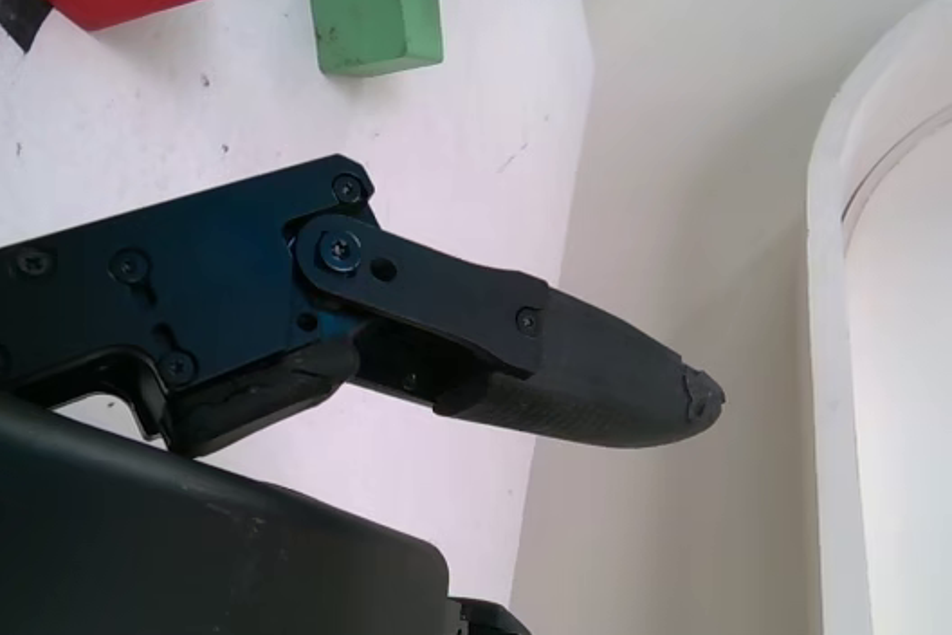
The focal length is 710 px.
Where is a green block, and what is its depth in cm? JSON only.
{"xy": [375, 11], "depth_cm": 33.1}
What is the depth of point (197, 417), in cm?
8.5
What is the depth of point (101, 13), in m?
0.220
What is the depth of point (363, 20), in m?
0.335
